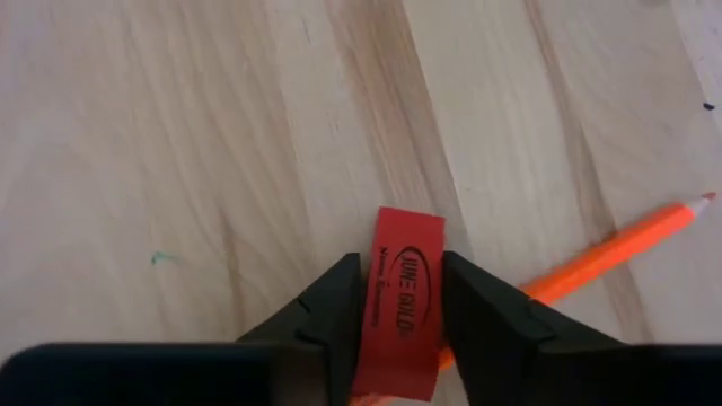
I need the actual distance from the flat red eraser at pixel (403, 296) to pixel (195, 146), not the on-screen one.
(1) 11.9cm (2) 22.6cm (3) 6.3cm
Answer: 3
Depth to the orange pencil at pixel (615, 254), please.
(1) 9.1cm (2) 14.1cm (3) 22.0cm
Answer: 1
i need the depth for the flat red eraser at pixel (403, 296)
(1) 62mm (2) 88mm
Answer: 2
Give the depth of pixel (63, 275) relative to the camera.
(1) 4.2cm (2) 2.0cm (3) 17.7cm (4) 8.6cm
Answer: 4
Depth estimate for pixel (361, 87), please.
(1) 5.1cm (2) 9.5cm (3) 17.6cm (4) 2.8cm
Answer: 2
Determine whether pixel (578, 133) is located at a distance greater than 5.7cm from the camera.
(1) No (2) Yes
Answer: 2
